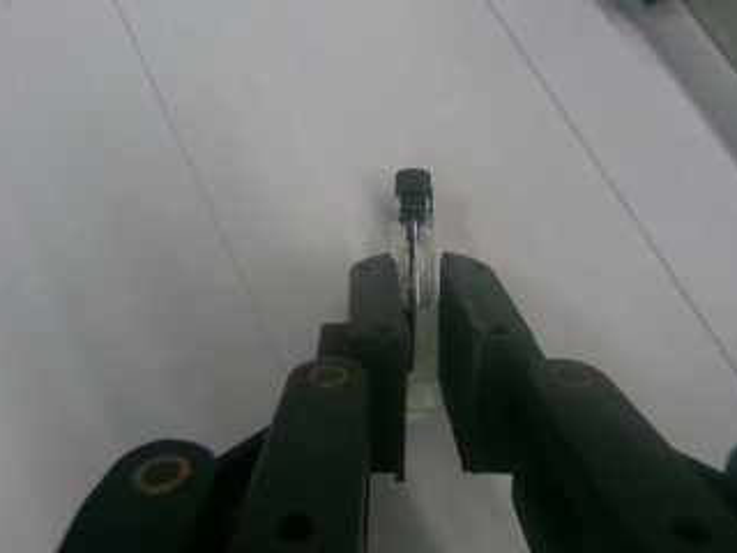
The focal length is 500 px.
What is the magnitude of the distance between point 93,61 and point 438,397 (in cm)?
13.0

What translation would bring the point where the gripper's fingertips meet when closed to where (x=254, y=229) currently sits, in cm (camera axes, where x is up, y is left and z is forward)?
(1.8, 3.8, 1.4)

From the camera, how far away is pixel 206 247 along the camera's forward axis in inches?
4.98

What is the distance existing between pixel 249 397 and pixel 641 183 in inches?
4.29

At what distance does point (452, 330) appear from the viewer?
0.283 ft

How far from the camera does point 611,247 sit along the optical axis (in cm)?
12.0

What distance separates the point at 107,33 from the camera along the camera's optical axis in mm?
140

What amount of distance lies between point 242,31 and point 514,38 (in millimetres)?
74

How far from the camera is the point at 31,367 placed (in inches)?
4.86

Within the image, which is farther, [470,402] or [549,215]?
[549,215]

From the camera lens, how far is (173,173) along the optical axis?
13.1 centimetres

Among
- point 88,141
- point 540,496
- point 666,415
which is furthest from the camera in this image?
point 88,141

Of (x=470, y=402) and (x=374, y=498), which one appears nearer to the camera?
(x=470, y=402)

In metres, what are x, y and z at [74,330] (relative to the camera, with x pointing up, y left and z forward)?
(-0.013, 0.073, 0.124)

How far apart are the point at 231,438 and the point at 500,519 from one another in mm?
64

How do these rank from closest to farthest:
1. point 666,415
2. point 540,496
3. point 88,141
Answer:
point 540,496, point 666,415, point 88,141

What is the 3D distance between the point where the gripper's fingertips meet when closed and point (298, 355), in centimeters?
3.0

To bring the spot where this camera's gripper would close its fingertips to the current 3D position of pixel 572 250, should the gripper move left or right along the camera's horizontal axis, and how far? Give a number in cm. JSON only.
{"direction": "right", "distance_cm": 4.0}

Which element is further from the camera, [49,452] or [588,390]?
[49,452]

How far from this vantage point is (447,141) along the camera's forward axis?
0.421 feet

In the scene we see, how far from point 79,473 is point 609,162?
0.489 feet

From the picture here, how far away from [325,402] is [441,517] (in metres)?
0.064

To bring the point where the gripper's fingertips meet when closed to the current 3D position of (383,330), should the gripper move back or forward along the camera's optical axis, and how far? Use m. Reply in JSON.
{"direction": "back", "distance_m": 0.036}

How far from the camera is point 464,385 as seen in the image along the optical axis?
0.260 ft

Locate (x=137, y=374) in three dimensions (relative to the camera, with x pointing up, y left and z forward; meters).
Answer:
(-0.024, 0.056, 0.122)

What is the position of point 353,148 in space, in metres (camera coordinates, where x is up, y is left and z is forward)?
(0.033, 0.004, 0.129)

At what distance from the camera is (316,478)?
0.052 meters
